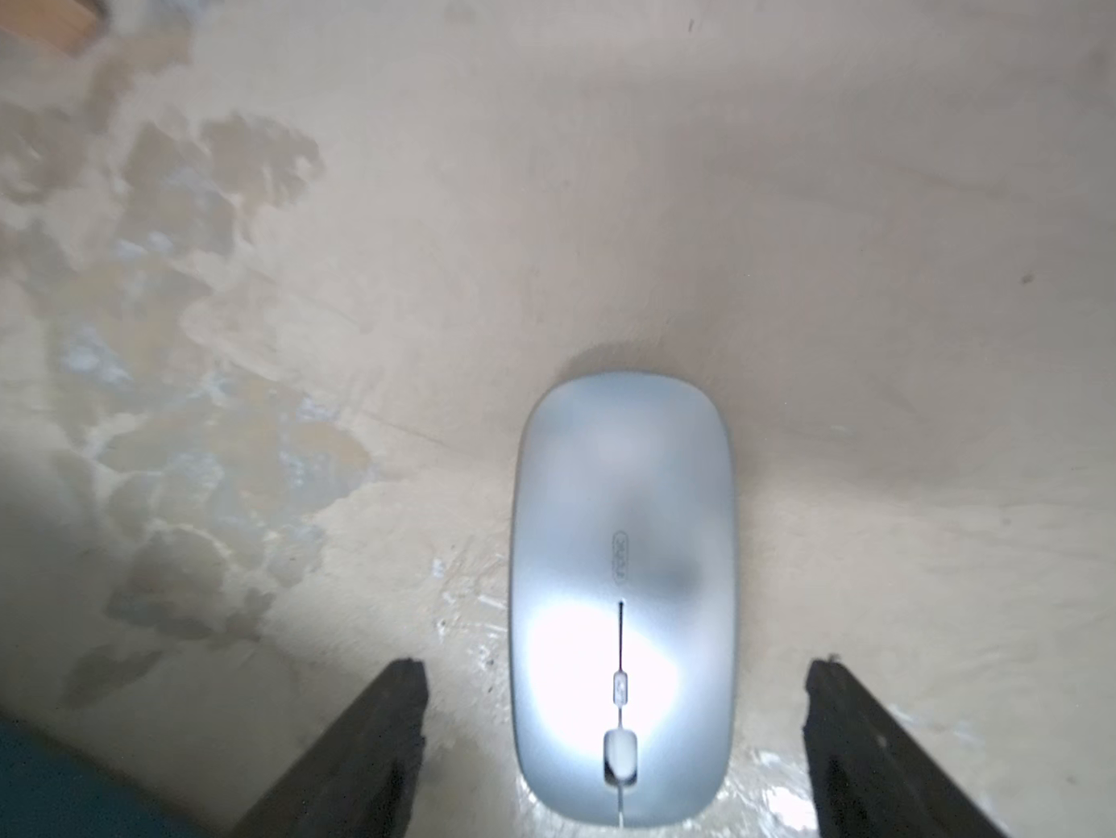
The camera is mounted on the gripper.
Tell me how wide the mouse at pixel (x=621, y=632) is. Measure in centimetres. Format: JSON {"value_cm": 5.7}
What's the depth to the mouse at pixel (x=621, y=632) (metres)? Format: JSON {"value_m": 0.134}
